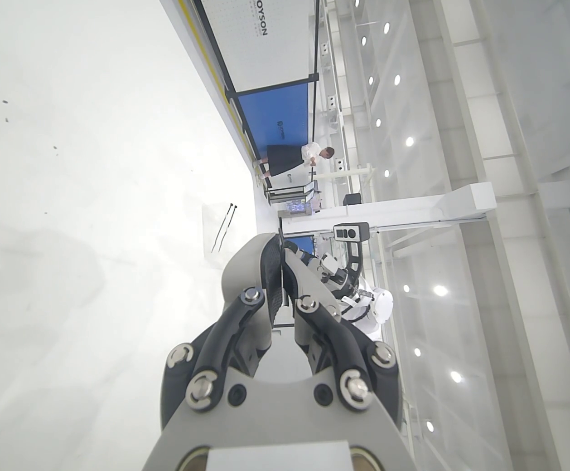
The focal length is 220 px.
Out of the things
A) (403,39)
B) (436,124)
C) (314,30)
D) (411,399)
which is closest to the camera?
(314,30)

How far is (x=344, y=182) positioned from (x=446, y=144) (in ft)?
5.750

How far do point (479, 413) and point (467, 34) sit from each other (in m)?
4.530

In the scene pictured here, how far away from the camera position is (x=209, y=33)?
5.625 feet

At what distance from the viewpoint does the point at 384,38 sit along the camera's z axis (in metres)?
3.636

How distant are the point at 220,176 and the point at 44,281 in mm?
391

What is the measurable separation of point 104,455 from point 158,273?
0.170 meters

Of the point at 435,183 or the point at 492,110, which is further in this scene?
the point at 435,183

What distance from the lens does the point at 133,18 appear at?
0.243 metres

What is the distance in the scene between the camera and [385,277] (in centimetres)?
416.8

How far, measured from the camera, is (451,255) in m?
2.752

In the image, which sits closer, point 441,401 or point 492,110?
point 492,110

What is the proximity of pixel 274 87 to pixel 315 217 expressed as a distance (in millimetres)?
1628

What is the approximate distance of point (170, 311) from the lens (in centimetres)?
26.0

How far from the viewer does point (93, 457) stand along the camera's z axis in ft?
0.439

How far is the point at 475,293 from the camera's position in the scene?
2.451m

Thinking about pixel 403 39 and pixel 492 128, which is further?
pixel 403 39

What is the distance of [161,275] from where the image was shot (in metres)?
0.253

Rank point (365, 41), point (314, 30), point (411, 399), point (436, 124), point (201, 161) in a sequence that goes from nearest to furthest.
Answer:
point (201, 161) → point (314, 30) → point (436, 124) → point (411, 399) → point (365, 41)

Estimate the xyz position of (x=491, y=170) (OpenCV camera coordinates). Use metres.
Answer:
(2.105, -0.663, 2.147)

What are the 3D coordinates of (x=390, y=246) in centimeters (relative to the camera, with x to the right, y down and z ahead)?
(205.2, 21.0, 410.1)

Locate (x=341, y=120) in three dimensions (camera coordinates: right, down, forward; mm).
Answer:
(1122, -2283, 4296)

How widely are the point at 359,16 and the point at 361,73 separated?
0.972m
